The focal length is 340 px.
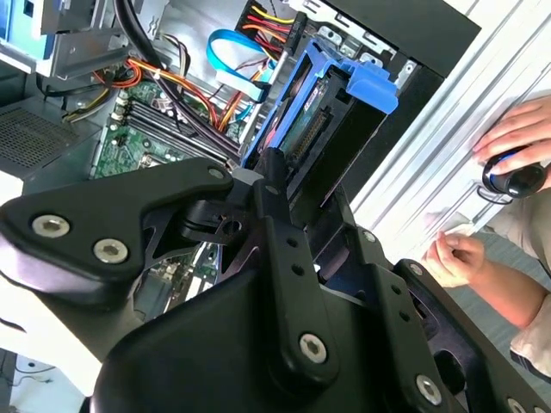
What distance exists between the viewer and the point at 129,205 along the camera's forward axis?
8.1 cm

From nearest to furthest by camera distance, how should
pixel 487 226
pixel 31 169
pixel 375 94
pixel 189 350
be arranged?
1. pixel 189 350
2. pixel 375 94
3. pixel 31 169
4. pixel 487 226

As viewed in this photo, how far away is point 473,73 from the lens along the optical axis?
15.35 inches

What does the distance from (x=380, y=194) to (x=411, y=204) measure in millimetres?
48

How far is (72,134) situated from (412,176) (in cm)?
42.6

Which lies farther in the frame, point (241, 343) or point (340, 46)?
point (340, 46)

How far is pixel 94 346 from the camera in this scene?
62 millimetres

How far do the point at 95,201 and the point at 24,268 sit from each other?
20 mm

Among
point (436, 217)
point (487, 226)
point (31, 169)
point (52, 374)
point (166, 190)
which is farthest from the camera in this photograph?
point (52, 374)

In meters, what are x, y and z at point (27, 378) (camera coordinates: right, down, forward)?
(-1.454, 1.024, 1.987)

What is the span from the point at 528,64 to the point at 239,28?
1.136 feet

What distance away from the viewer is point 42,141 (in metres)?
0.356

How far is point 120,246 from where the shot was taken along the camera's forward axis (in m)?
0.070

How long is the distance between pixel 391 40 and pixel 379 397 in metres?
0.218

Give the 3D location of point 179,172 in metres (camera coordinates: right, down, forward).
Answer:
(-0.029, -0.010, 0.104)

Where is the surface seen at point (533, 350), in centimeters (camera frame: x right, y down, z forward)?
(44.5, 25.2, 58.1)

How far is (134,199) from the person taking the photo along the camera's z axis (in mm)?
84

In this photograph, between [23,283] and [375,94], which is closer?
[23,283]

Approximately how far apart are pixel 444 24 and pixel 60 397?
8.719 ft

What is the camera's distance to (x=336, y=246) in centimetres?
12.9

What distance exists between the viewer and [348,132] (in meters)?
0.128

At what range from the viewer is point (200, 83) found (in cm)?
40.6

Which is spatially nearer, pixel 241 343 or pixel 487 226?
pixel 241 343
